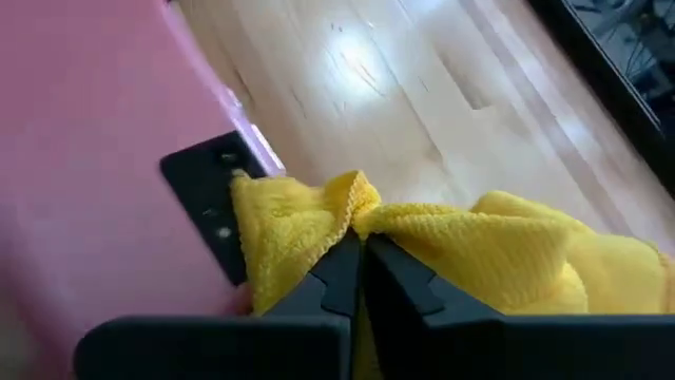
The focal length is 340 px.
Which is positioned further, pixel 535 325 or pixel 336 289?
pixel 336 289

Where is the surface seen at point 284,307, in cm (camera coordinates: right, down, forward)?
(-0.9, 2.1, 6.1)

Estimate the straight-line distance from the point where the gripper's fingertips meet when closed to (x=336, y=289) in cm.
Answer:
4.3

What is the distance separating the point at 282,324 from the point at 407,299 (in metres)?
0.035

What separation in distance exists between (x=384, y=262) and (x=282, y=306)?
2.9 cm

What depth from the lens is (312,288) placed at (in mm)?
68

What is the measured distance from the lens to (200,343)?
1.42 inches

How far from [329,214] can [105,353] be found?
0.263ft

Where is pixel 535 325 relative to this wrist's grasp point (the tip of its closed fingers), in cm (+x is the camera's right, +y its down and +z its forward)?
(1.1, -0.4, -7.3)

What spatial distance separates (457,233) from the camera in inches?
3.64

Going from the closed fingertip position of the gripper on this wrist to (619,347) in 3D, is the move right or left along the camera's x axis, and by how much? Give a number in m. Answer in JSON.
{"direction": "right", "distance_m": 0.021}

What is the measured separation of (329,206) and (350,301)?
55 millimetres

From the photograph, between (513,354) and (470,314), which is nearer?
(513,354)

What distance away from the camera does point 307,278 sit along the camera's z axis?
0.073m

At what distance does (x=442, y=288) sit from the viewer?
2.69 inches

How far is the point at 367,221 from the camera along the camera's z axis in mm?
110

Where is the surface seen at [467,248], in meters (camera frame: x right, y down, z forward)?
(0.035, 0.015, 0.092)

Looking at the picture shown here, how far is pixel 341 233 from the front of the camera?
107 millimetres

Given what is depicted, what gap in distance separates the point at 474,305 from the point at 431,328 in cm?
1.3

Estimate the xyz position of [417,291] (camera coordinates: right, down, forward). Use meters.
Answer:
(0.016, 0.020, 0.067)

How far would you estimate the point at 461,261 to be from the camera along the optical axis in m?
0.093

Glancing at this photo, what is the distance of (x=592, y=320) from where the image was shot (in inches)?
1.44

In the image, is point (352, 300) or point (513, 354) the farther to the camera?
point (352, 300)
